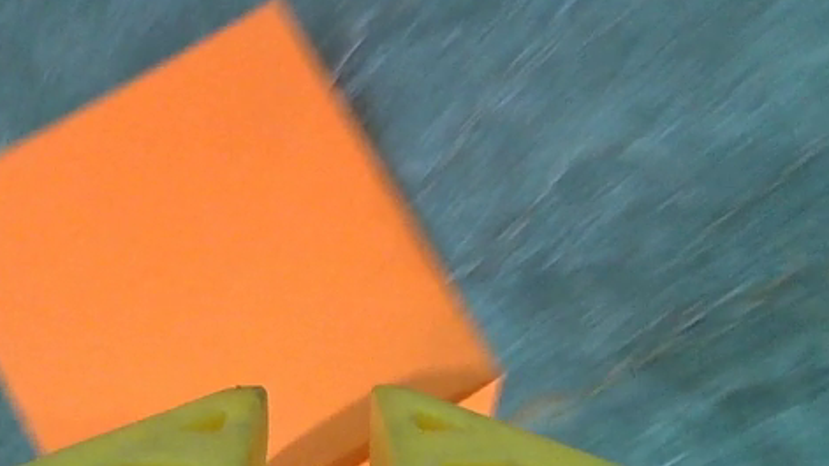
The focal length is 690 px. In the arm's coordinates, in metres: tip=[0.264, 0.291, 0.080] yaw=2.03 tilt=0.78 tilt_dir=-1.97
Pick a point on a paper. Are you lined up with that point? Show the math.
Paper: at (190, 255)
Going straight down, the gripper lands at: (485, 352)
Error right in the image ≈ -0.058 m
Error up in the image ≈ 0.021 m
Image right, in the arm's axes = (cos(yaw), sin(yaw)) = (cos(2.03), sin(2.03)) = (-0.443, 0.896)
Image up, in the arm's axes = (-sin(yaw), cos(yaw)) = (-0.896, -0.443)
Move = error right × image right + error up × image up = -0.058 × (-0.443, 0.896) + 0.021 × (-0.896, -0.443) = (0.007, -0.061) m
Target = tip + move = (0.264, 0.291) + (0.007, -0.061) = (0.271, 0.230) m
Length of the move = √(0.007² + (-0.061)²) = 0.061 m
Lined up (within 0.02 m)? 0.061 ≥ 0.02, so no
